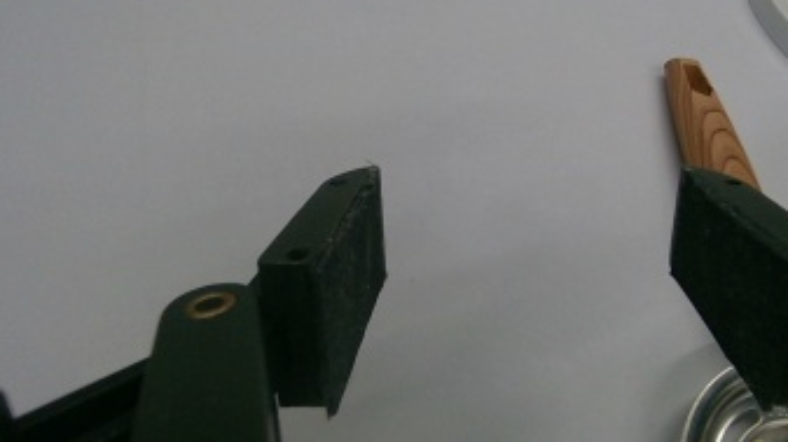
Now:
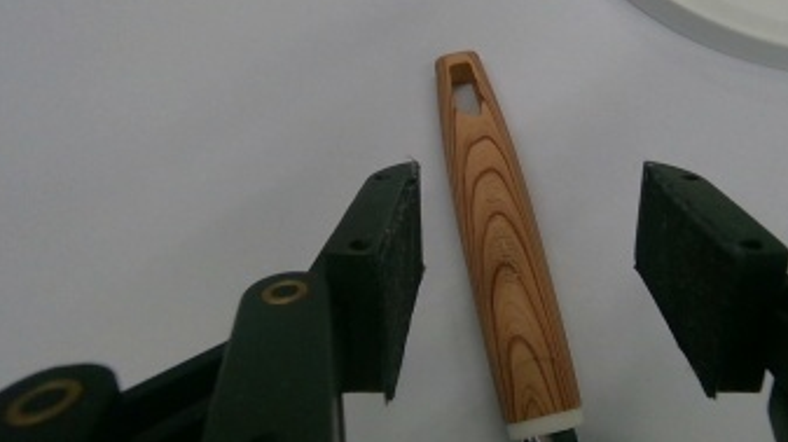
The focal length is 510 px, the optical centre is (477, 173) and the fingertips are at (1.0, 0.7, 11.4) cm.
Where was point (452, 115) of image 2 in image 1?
[688, 92]
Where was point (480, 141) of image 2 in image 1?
[713, 111]
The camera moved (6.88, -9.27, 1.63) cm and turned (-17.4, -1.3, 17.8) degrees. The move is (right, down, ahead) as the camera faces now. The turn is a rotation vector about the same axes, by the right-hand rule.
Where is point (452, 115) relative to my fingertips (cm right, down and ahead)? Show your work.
Match in image 1: (688, 92)
Lens distortion: small
Corrected for the turn = (688, 92) rotated by (17.4, 1.3, -17.8) degrees = (663, -154)
Parallax in y = -154 − 115 = -269 px
Pixels from centre = -154 − 173 = -327 px
Depth = (focal length × move down − pixels from centre × move ahead) / parallax = (510 × (-9.27) − (-327) × 1.63) / (-269) = (-4727.7 − (-533.01)) / (-269) = -4194.69 / (-269) = 15.6 cm
Right of the camera = (x − centre x) × depth / focal length = (452 − 477) × 15.6 / 510 = -0.8 cm
Down from the camera = (y − centre y) × depth / focal length = (115 − 173) × 15.6 / 510 = -1.8 cm
Offset = (right, down, depth) − fingertips = (-0.8, -1.8, 15.6) − (1.0, 0.7, 11.4) = (-1.8, -2.5, 4.2) cm
Would closing now pinch that exact spot? no
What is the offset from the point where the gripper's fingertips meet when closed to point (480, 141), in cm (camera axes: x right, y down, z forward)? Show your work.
Match in image 1: (713, 111)
Lens distortion: small
Corrected for the turn = (713, 111) rotated by (17.4, 1.3, -17.8) degrees = (695, -141)
Parallax in y = -141 − 141 = -282 px
Pixels from centre = -141 − 173 = -314 px
Depth = (focal length × move down − pixels from centre × move ahead) / parallax = (510 × (-9.27) − (-314) × 1.63) / (-282) = (-4727.7 − (-511.82)) / (-282) = -4215.88 / (-282) = 14.9 cm
Right of the camera = (x − centre x) × depth / focal length = (480 − 477) × 14.9 / 510 = 0.1 cm
Down from the camera = (y − centre y) × depth / focal length = (141 − 173) × 14.9 / 510 = -0.9 cm
Offset = (right, down, depth) − fingertips = (0.1, -0.9, 14.9) − (1.0, 0.7, 11.4) = (-0.9, -1.6, 3.5) cm
Would closing now pinch that exact spot? no
